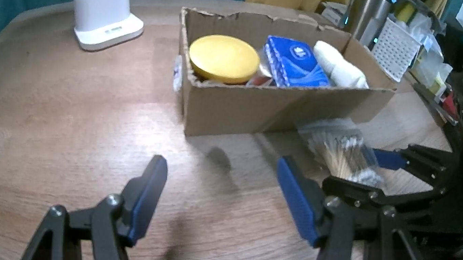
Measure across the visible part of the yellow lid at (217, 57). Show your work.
Real span: about 5.4 cm
Edges: (189, 50), (257, 67)
Span in pixels = sqrt((257 - 189)^2 + (67 - 50)^2) = 70 px
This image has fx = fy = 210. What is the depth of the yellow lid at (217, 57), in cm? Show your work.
Distance = focal length * real span / span in pixels = 210 * 5.4 / 70 = 16.2 cm
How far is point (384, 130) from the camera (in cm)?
23.2
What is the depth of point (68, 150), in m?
0.14
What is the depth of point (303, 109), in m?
0.17
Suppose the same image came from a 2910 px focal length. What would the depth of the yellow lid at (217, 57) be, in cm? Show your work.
Distance = focal length * real span / span in pixels = 2910 * 5.4 / 70 = 224.5 cm
